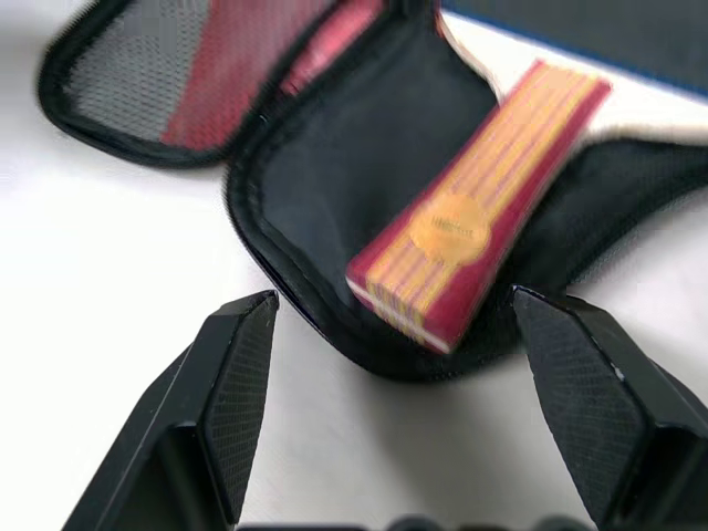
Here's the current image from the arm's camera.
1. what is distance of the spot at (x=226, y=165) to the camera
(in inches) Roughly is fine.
Roughly 7 in.
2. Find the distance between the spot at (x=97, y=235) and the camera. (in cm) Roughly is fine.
Looks like 17 cm.
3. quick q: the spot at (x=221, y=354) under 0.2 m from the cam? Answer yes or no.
yes
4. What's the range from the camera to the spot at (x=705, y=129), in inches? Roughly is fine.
The depth is 5 in.
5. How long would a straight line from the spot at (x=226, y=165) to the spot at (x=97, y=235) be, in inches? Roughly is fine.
Roughly 2 in in a straight line.
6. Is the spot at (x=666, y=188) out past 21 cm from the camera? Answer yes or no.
no
